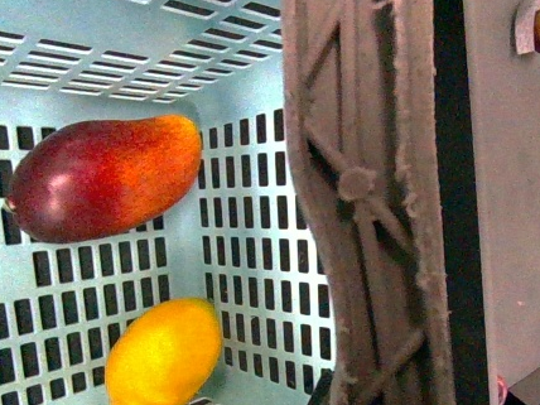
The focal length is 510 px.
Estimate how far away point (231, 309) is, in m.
0.363
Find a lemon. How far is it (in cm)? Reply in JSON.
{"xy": [165, 358], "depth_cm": 32.0}
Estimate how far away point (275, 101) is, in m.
0.302
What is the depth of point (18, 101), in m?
0.280
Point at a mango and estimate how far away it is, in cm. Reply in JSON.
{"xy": [102, 177], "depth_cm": 27.0}
